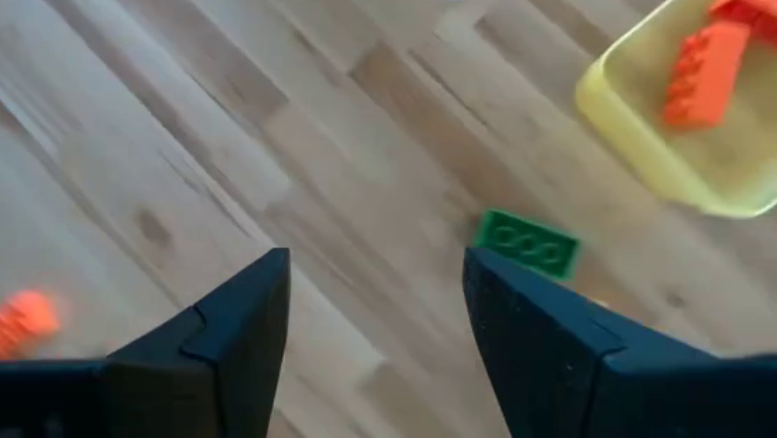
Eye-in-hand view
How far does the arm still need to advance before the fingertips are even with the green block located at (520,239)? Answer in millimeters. About 194 millimeters
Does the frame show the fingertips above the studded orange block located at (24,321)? Yes
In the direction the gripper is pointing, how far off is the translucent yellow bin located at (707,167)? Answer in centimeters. About 21.0 centimeters
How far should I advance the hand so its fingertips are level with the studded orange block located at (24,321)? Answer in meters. About 0.201 meters
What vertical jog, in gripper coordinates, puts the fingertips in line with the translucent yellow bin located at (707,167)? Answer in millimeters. Down 43 millimeters
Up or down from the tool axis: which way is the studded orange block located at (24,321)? Down
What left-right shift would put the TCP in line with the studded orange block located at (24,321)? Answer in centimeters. Left 26.2 centimeters
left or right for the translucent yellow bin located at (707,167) Right
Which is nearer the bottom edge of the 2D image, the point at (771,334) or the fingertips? The point at (771,334)
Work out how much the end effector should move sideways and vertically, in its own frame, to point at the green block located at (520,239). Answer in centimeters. Right 11.9 centimeters, then down 9.3 centimeters
